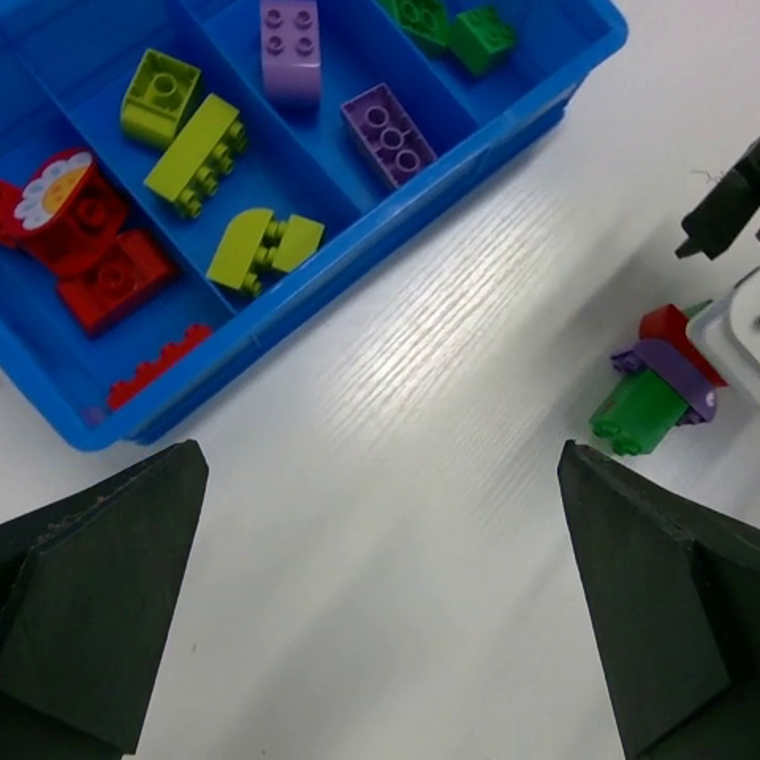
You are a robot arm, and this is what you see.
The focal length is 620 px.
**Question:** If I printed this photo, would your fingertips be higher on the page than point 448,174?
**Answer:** No.

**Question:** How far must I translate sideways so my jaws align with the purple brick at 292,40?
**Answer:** From here, 5.5 cm to the left.

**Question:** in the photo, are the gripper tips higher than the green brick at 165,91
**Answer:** No.

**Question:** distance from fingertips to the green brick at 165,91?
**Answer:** My estimate: 30.7 cm.

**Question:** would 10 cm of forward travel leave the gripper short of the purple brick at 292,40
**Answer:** Yes.

